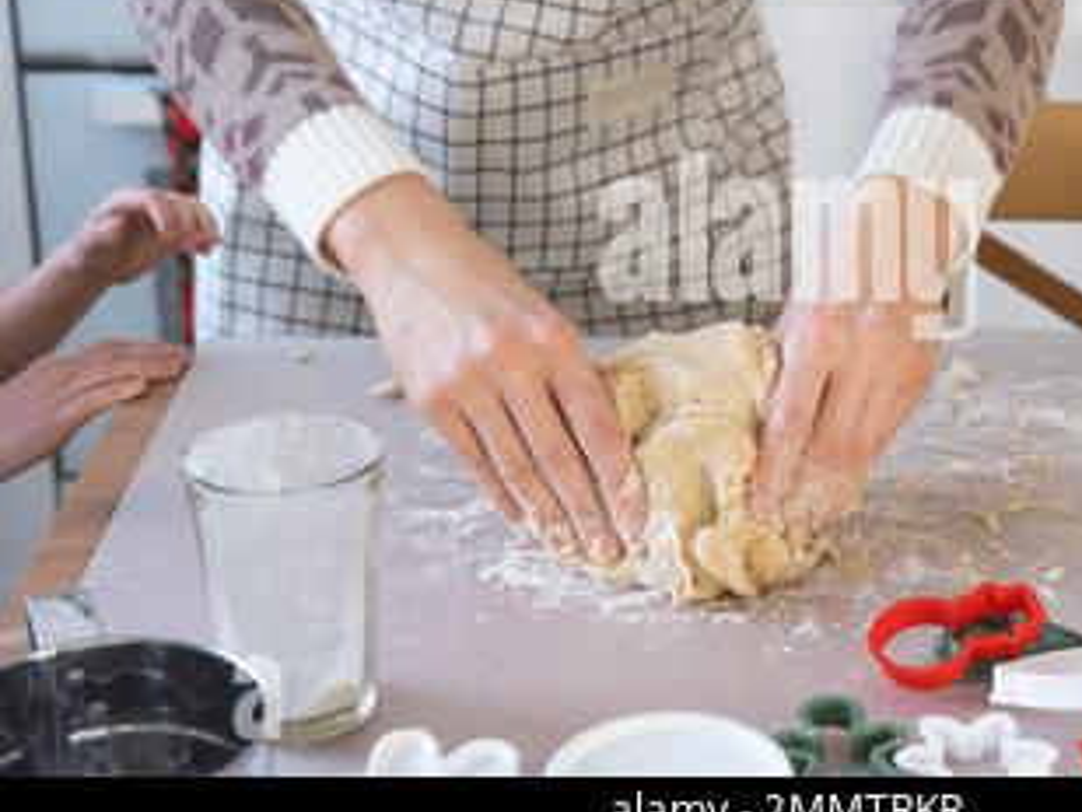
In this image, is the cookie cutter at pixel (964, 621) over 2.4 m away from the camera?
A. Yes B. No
B
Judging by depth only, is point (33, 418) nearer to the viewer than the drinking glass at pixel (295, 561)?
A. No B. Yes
A
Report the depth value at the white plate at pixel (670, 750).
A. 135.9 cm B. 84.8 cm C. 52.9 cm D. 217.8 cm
A
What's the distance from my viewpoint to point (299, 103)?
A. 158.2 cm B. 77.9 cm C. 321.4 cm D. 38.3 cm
A
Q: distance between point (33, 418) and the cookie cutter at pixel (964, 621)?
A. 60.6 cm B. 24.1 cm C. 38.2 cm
A
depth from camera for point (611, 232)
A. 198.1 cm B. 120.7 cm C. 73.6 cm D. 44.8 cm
A
